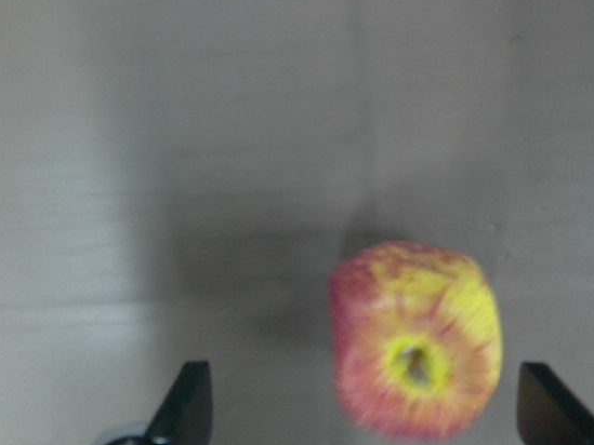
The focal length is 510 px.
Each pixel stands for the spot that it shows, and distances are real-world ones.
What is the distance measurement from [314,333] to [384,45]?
10.9 cm

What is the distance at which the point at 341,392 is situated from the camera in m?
0.138

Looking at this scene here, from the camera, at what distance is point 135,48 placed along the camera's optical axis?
0.174m

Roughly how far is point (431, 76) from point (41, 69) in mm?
135

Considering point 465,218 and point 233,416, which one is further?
point 233,416

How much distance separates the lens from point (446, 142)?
0.178m

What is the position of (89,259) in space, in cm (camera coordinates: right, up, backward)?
(-7.8, -1.4, -19.3)

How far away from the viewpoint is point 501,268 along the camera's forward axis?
7.42 inches

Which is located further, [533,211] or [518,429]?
[533,211]

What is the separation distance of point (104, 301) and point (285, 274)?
70mm

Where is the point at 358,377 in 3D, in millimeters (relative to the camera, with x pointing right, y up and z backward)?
(16, -41, -133)

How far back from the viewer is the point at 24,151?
0.184 metres

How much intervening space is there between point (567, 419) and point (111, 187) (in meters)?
0.158

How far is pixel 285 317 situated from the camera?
19.6cm

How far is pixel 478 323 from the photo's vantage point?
0.421 ft

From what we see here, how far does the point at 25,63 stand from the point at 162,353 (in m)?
0.117

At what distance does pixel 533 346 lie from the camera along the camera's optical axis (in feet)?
0.643

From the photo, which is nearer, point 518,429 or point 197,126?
point 518,429

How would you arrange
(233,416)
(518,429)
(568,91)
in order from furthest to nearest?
(233,416), (568,91), (518,429)

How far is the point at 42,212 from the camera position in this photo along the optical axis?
0.621ft

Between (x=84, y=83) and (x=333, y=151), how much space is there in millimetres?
90

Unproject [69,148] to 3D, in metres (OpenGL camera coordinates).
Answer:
(-0.081, 0.027, -0.183)

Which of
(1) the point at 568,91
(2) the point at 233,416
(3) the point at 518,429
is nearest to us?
(3) the point at 518,429
